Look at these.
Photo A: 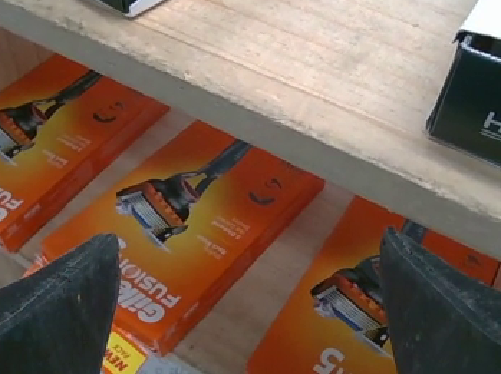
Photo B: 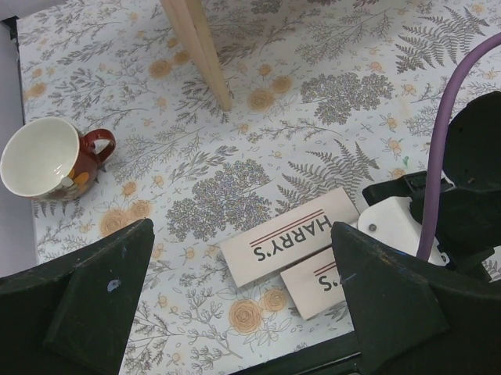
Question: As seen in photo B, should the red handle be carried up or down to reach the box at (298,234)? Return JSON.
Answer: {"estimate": "down"}

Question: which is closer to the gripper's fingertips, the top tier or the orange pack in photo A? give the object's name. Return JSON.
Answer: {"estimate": "top tier"}

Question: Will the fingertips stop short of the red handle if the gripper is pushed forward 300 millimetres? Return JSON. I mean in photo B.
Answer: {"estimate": false}

